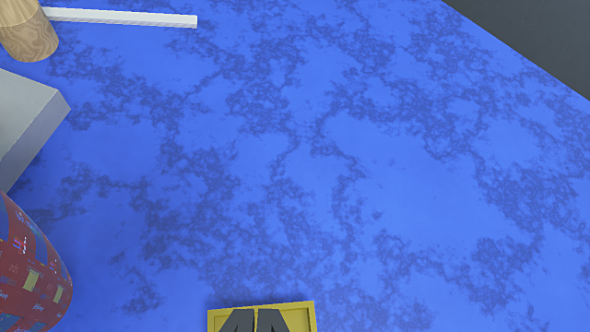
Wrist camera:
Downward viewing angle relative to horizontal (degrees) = 62
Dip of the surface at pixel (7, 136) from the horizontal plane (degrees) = 0
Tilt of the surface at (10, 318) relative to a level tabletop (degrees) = 85
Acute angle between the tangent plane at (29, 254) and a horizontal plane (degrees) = 87
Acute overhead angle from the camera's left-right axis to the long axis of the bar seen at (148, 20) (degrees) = 2
